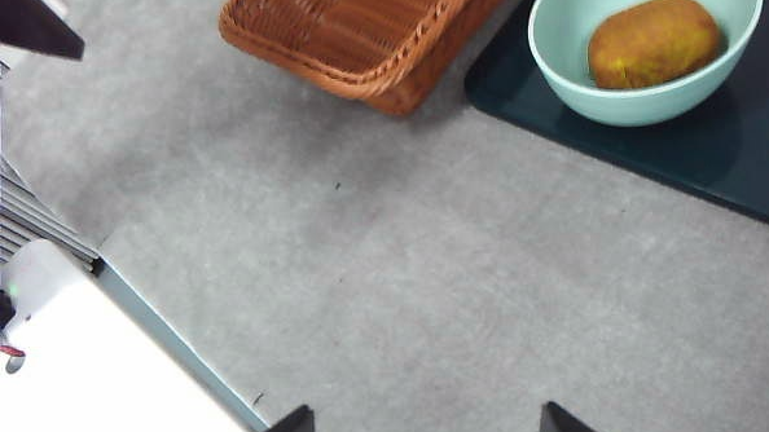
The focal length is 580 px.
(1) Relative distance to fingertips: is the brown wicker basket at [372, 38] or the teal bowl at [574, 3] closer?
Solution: Considering the brown wicker basket and the teal bowl, the one nearest the gripper tips turns out to be the teal bowl.
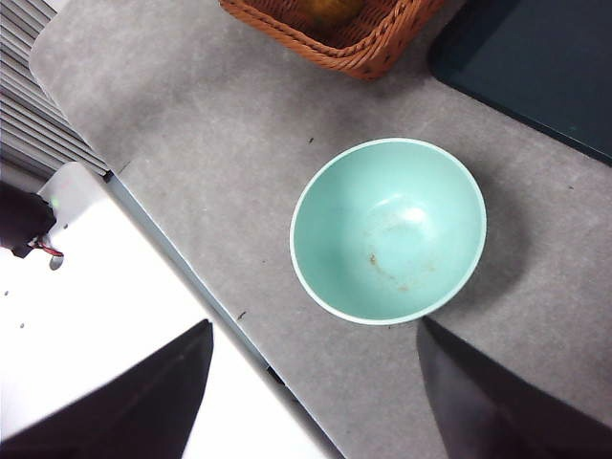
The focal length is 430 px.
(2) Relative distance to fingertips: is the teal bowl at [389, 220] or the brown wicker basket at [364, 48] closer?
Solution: Considering the teal bowl and the brown wicker basket, the one nearest the gripper tips turns out to be the teal bowl.
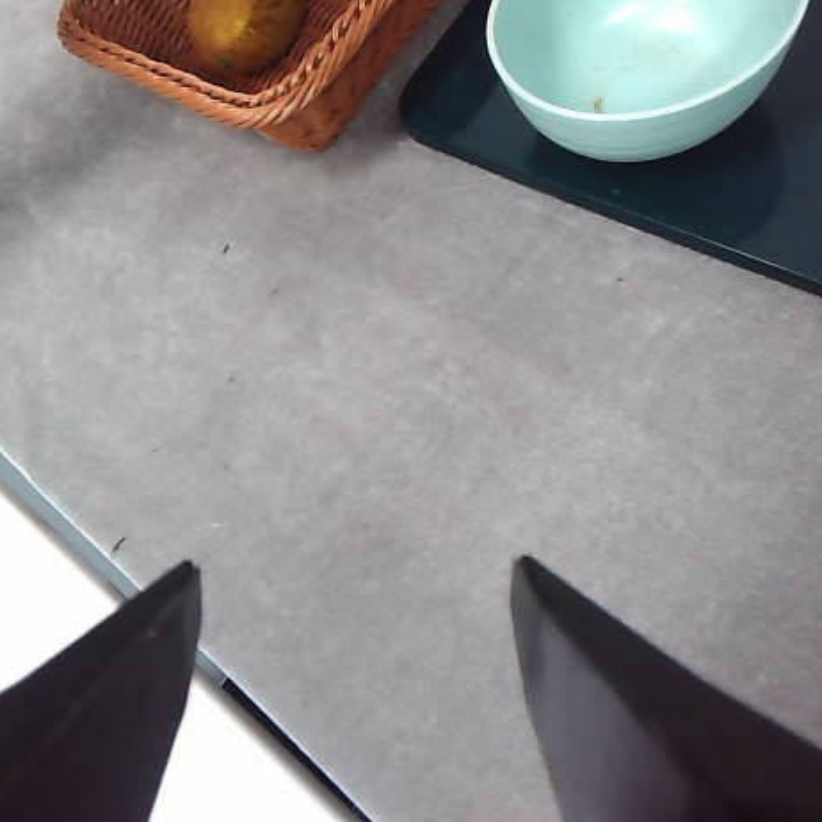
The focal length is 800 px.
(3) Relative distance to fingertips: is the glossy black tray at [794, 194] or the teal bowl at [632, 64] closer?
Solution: Considering the glossy black tray and the teal bowl, the one nearest the gripper tips turns out to be the glossy black tray.
